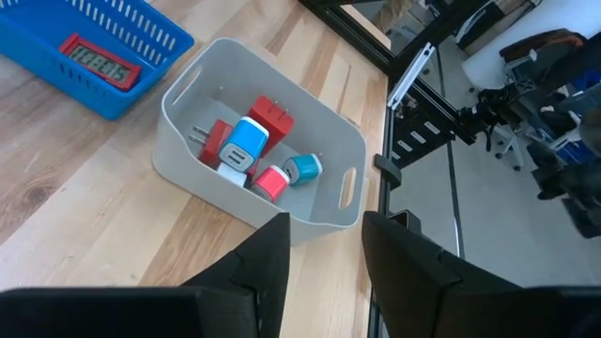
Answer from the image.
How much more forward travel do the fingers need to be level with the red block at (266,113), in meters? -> About 0.223 m.
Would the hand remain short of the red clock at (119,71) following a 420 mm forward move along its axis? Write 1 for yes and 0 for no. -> 0
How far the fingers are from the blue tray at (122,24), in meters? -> About 0.329 m from the blue tray at (122,24).
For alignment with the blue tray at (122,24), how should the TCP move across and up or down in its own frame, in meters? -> The gripper should go 0.197 m left and 0.092 m up.
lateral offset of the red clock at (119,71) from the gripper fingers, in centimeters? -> My estimate is 19.0 cm left.
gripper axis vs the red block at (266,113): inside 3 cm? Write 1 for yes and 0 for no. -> 0
